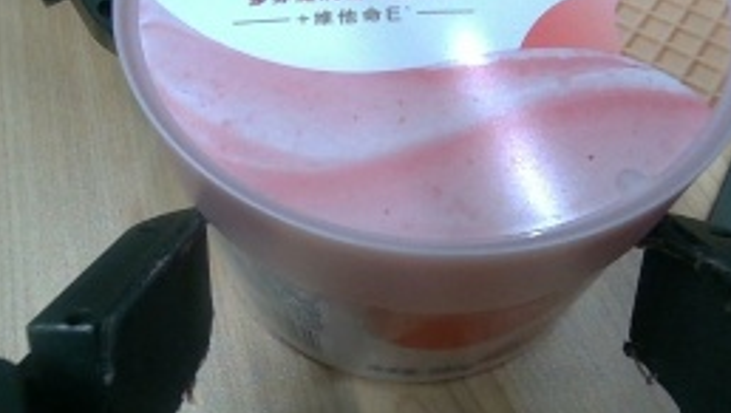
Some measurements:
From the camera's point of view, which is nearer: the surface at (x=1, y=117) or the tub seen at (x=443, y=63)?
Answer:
The tub seen at (x=443, y=63)
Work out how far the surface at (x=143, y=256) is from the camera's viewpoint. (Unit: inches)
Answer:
About 3.0 in
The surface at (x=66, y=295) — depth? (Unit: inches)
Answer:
About 2.6 in
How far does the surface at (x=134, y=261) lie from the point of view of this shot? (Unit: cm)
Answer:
About 7.5 cm
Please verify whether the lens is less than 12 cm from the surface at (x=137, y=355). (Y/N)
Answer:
Y
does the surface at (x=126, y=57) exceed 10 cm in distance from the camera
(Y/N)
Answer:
N
